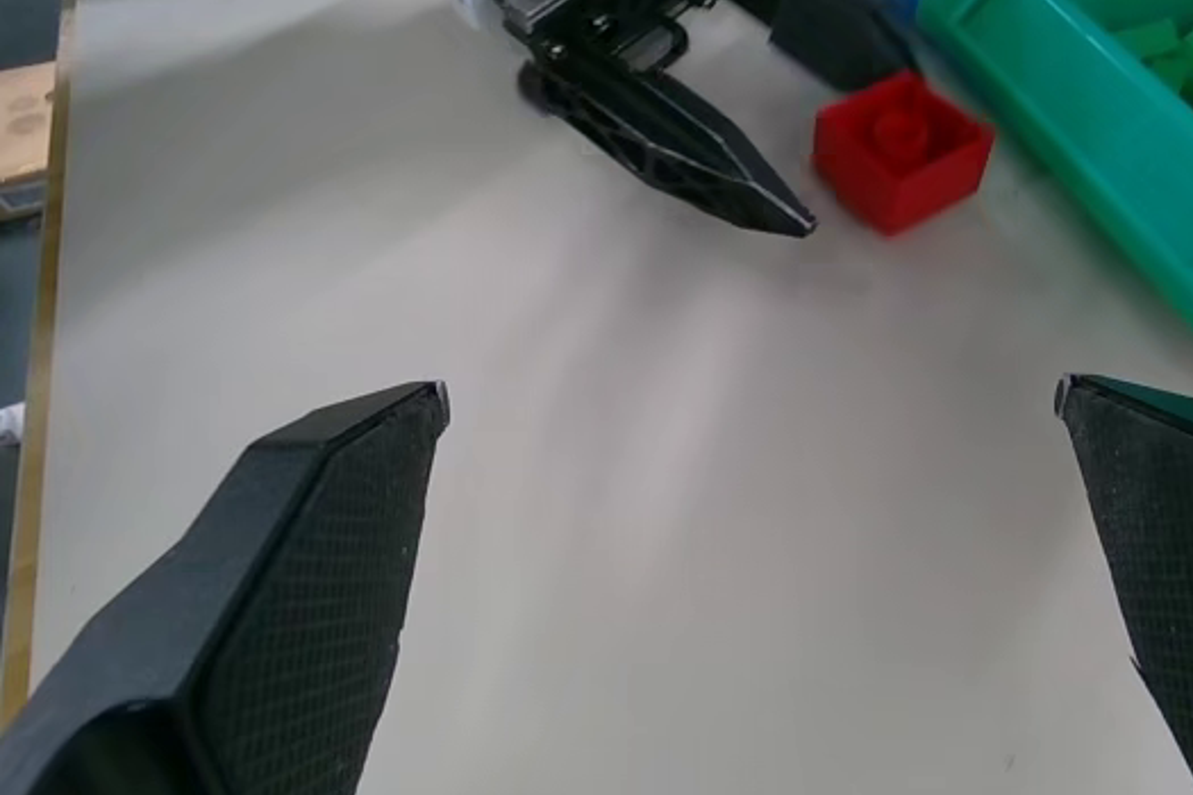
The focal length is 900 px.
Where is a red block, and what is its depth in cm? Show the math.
Pixel: (900, 155)
Opposite edges: (832, 185), (966, 118)
Size in pixels = √((966 − 832)² + (185 − 118)²) = 150 px
True size ≈ 3.7 cm
Distance from the camera = focal length × true size / size in pixels = 900 × 3.7 / 150 = 22.2 cm
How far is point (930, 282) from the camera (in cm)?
22.7
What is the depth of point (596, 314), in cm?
22.2
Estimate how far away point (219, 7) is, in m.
0.297
